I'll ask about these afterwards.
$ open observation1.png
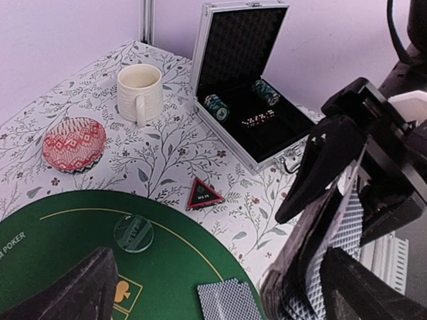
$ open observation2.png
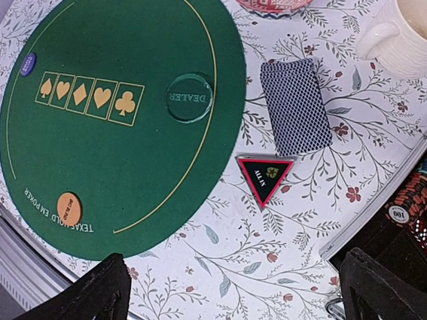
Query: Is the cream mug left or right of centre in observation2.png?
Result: right
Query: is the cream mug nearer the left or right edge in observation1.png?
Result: left
